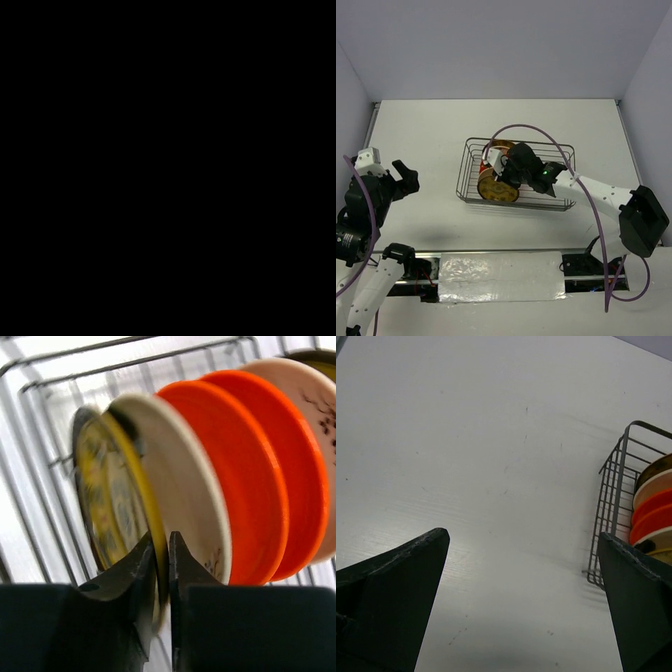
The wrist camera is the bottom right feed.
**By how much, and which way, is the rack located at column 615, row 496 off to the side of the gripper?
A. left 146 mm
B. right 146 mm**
B

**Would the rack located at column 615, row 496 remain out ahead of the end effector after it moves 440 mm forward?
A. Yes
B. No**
B

